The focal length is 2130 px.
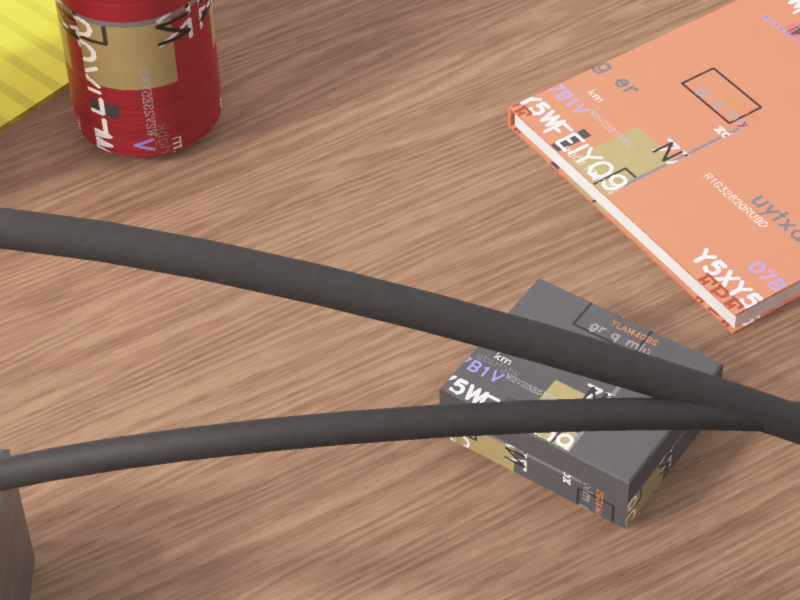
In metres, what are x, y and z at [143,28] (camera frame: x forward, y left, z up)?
(0.892, 0.107, 0.114)

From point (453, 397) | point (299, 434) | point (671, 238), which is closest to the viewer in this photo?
point (299, 434)

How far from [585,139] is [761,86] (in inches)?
3.46

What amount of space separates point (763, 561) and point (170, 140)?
325 mm

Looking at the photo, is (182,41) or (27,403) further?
(182,41)

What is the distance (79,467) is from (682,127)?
1.311 ft

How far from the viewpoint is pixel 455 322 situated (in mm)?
623

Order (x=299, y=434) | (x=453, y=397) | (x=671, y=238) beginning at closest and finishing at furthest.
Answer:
(x=299, y=434)
(x=453, y=397)
(x=671, y=238)

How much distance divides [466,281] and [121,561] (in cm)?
19.5

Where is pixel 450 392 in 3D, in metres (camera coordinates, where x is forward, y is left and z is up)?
(0.815, -0.019, -0.035)

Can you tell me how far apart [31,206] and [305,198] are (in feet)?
0.39

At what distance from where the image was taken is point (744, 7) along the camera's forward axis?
1.00 meters

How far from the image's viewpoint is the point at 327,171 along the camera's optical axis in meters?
0.94

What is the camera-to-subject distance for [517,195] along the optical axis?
3.052ft

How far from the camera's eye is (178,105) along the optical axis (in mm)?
928

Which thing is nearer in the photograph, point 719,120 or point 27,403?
point 27,403

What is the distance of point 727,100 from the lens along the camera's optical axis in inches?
37.53

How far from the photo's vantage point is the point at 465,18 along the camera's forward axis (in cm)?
101.5

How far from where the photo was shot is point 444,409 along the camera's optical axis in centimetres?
62.7

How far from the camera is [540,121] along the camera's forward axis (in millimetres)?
946

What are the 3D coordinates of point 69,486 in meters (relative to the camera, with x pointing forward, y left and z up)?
(0.822, 0.127, -0.072)

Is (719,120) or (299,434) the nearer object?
(299,434)

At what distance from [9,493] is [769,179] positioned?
36.1 cm
